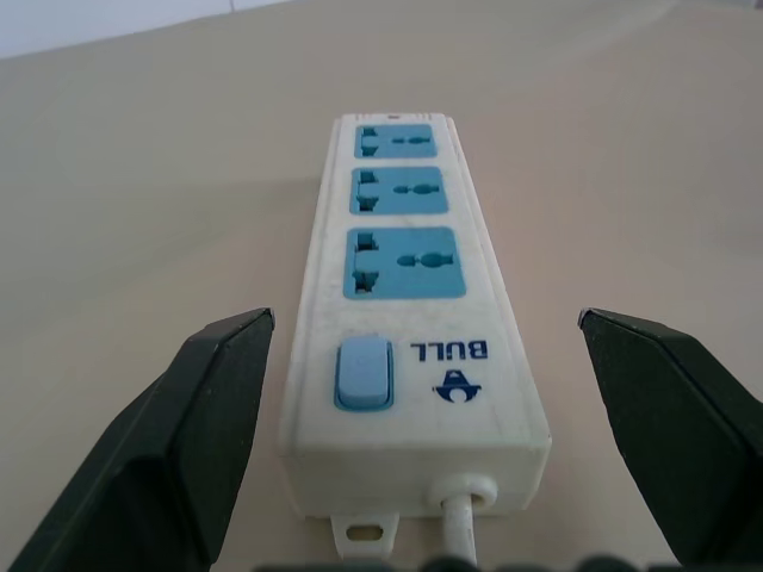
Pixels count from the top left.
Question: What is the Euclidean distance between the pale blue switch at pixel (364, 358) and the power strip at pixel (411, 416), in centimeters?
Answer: 1.7 cm

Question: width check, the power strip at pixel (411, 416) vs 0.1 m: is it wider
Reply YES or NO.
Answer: NO

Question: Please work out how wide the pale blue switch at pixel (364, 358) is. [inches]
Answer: 0.5 in

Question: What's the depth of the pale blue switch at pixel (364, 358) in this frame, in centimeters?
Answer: 10.6 cm

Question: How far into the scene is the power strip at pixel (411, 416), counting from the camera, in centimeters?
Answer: 9.7 cm

